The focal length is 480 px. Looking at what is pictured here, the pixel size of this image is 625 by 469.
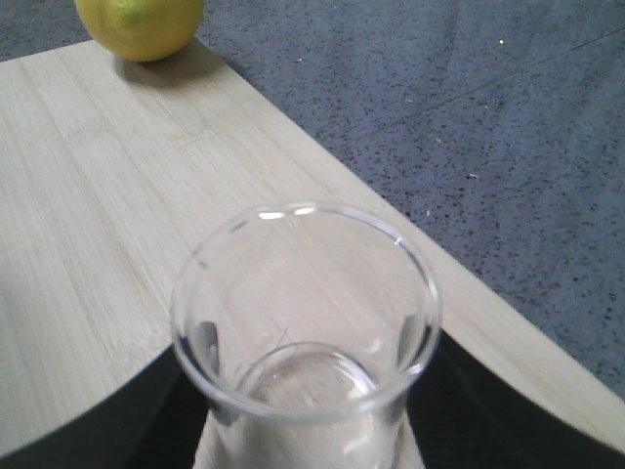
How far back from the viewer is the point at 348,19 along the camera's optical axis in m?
0.362

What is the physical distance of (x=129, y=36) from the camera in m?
0.235

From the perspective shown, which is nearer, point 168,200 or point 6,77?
point 168,200

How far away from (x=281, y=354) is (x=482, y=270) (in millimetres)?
90

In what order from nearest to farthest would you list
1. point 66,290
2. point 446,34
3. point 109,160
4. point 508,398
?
point 508,398 < point 66,290 < point 109,160 < point 446,34

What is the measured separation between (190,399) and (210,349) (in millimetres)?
15

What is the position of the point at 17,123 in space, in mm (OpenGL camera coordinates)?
(-143, 48, -231)

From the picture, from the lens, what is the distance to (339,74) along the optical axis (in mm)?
302

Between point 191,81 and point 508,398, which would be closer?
point 508,398

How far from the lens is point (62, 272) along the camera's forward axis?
168 mm

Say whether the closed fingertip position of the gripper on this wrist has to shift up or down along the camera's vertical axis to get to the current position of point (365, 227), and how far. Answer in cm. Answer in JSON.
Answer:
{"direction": "up", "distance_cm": 3.1}

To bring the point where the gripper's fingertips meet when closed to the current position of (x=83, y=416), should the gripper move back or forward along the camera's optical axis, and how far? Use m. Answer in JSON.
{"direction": "back", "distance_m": 0.043}

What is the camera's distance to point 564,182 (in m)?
0.227

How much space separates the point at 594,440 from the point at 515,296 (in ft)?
0.372

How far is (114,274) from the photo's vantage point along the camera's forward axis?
0.166 metres

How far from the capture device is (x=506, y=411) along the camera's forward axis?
76mm

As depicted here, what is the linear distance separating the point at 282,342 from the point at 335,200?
0.225ft

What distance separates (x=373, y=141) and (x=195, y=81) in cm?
10.1

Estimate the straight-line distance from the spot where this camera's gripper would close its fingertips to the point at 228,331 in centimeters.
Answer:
2.4

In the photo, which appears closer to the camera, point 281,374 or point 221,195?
point 281,374

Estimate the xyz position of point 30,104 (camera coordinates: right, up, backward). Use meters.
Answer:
(-0.144, 0.061, -0.244)

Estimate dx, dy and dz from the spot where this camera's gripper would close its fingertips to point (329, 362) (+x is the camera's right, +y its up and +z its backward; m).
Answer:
(0.003, -0.009, -0.023)

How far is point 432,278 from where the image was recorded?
0.141m

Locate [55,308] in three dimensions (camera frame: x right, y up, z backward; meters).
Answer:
(-0.084, -0.027, -0.156)

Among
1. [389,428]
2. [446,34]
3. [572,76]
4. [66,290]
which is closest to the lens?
[389,428]

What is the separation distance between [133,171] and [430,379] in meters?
0.156

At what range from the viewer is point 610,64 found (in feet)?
1.028
